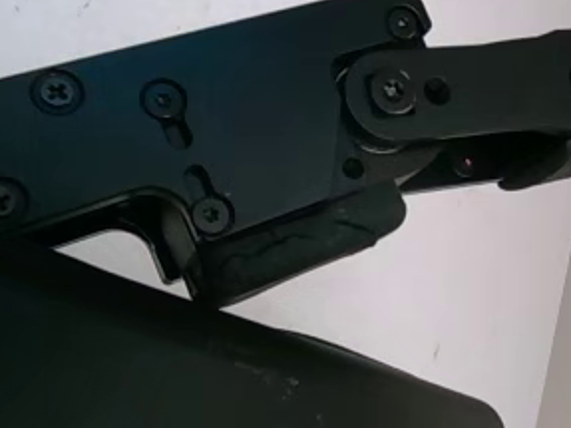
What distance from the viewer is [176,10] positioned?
12.62 inches

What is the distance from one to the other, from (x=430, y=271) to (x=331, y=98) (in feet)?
1.404

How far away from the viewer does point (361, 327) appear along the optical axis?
442mm

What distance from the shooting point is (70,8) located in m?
0.284

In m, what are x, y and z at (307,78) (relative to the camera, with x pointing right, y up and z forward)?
(0.003, 0.015, 0.087)

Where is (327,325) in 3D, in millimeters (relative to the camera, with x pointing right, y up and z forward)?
(23, -59, 416)

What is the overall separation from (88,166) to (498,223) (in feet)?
1.779

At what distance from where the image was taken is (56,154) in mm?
77

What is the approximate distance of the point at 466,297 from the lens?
1.808 ft

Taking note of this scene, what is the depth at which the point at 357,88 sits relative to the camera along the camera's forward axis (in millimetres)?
87

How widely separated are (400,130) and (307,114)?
0.035ft

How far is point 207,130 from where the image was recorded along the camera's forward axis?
8.2 cm

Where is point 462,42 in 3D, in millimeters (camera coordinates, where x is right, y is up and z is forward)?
(120, 117, 523)

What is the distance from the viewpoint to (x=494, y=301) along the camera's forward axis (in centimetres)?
58.8

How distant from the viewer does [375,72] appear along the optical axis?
3.46 inches
